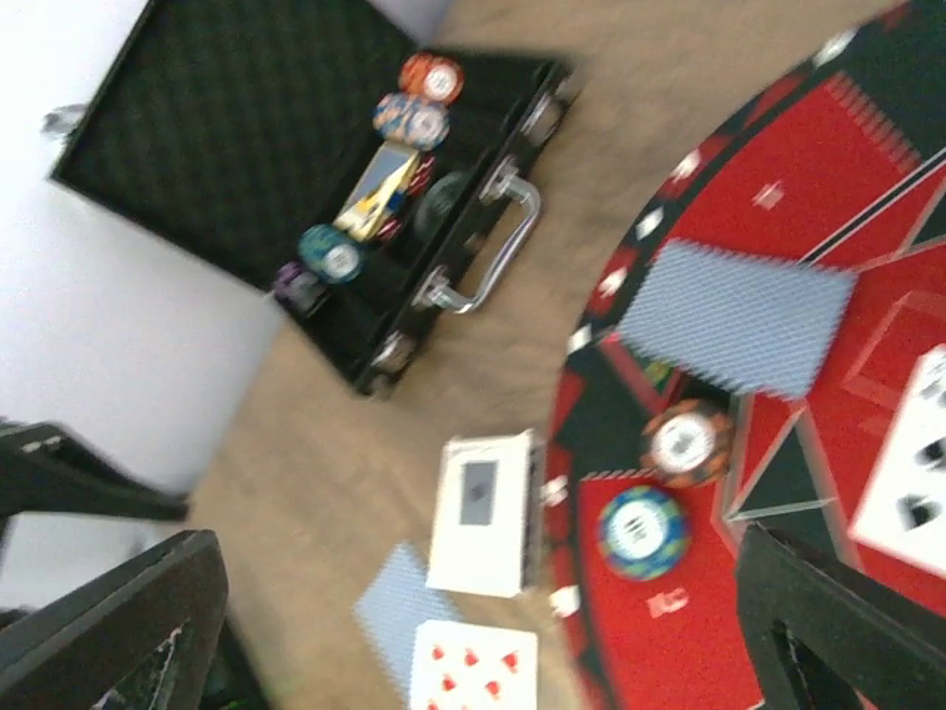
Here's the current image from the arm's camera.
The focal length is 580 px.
Would you be wrong to say the blue-green chip @ (x=642, y=525) is in neither the centre nor the left of the picture?
=> no
Cropping slivers off the image's upper edge, which object is lost sooner, the blue-green chip @ (x=642, y=525) or the card @ (x=470, y=666)?
=> the blue-green chip
Scanning the image from right to left, would you reach the blue-green chip @ (x=642, y=525) before or after the gripper?
=> before
